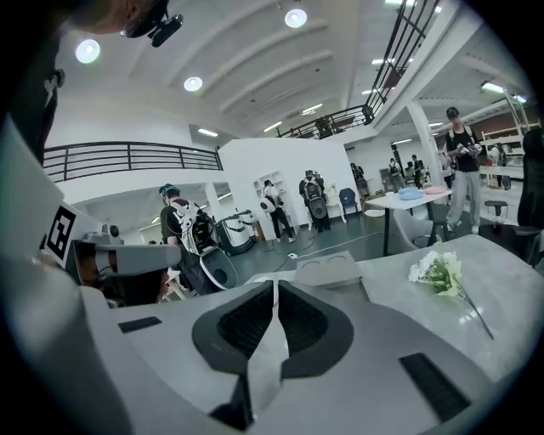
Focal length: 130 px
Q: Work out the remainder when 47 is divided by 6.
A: The remainder is 5, since 6 times 7 is 42.
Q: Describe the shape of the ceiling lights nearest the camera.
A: Round
Q: is the camera less than 7 m away from pixel [362, 168]
Format: JSON
A: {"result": true}
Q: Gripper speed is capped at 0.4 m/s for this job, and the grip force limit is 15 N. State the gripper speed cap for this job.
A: 0.4 m/s
Q: Estimate the camera's range to pixel [291, 217]. Give it in m. Format: JSON
A: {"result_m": 3.92}
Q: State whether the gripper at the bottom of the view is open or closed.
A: Closed, or nearly so
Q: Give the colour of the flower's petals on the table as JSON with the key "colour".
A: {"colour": "white"}
Q: How far back from the lens is pixel [308, 108] (m)? Format: JSON
A: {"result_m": 5.95}
Q: At what distance from the camera does the spot located at [328, 271] appear (m)? Format: JSON
A: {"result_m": 0.45}
